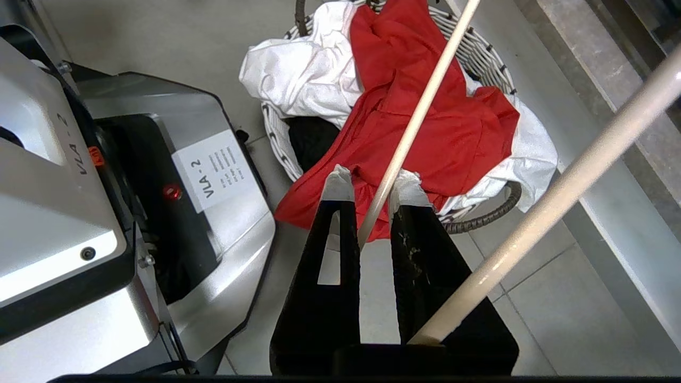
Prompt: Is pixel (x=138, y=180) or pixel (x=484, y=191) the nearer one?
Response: Pixel (x=484, y=191)

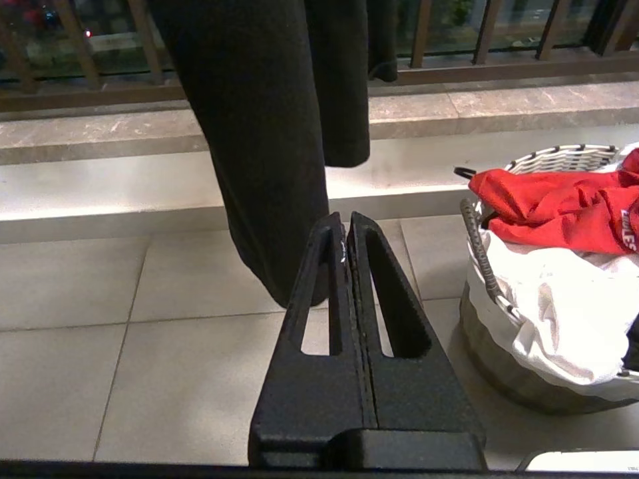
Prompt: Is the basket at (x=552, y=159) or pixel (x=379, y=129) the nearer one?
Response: The basket at (x=552, y=159)

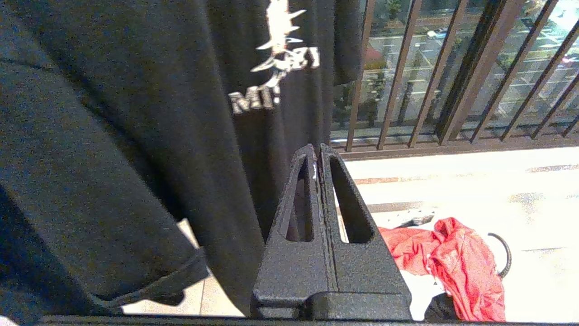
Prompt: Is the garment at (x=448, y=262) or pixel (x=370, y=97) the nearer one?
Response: The garment at (x=448, y=262)

